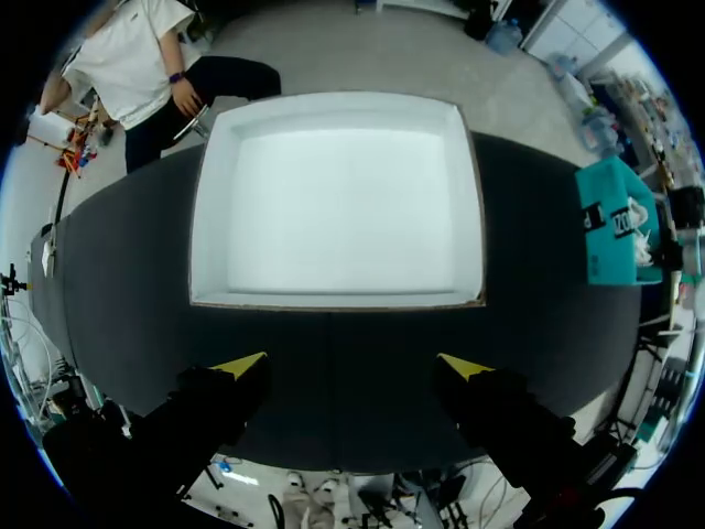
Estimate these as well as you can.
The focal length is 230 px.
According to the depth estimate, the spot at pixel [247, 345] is 35.0 cm from the camera.
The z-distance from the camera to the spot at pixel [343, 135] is 34.7 cm.
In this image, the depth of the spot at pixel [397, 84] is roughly 94.1 cm.
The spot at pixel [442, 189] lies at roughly 34.8 cm from the camera.
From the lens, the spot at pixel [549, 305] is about 34.8 cm away.
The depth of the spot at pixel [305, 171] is 34.7 cm.
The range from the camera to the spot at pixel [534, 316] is 34.8 cm.
